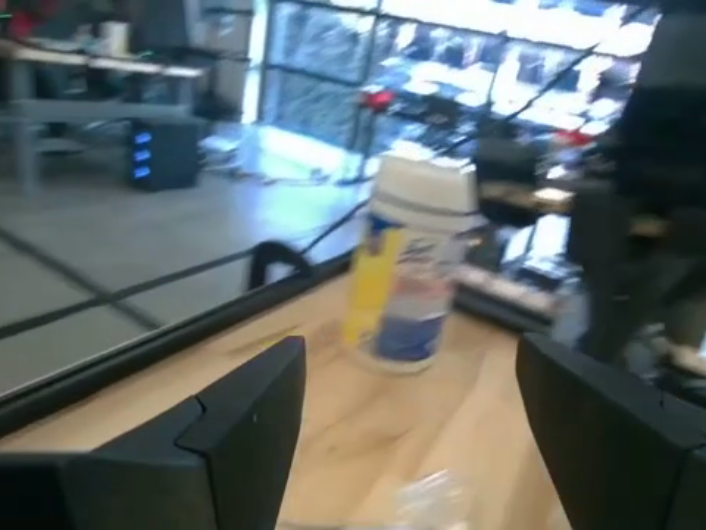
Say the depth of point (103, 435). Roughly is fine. Roughly 0.4m.
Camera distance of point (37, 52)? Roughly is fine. Roughly 2.8m.
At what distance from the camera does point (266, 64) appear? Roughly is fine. Roughly 5.2m.
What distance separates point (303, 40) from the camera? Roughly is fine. Roughly 5.0m.
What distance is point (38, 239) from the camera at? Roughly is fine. Roughly 2.5m.
